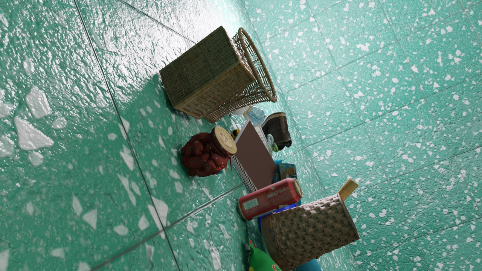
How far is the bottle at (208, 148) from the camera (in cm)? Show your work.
Endpoints: (180, 151), (236, 151)
Real span ≈ 12.0 cm
Apparent span = 236 − 180 = 56 px
Focal length ≈ 350 px
Depth = focal length × real span / apparent span = 350 × 12.0 / 56 = 75.0 cm
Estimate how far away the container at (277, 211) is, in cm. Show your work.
Endpoints: (259, 228), (295, 203)
Real span ≈ 13.0 cm
Apparent span = √((295 − 259)² + (228 − 203)²) = 44 px
Depth = focal length × real span / apparent span = 350 × 13.0 / 44 = 103.4 cm
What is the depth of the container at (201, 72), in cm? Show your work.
Endpoints: (170, 101), (237, 53)
Real span ≈ 19.5 cm
Apparent span = √((237 − 170)² + (101 − 53)²) = 82 px
Depth = focal length × real span / apparent span = 350 × 19.5 / 82 = 83.2 cm
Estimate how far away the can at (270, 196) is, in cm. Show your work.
Endpoints: (238, 211), (300, 186)
Real span ≈ 17.5 cm
Apparent span = √((300 − 238)² + (211 − 186)²) = 67 px
Depth = focal length × real span / apparent span = 350 × 17.5 / 67 = 91.4 cm
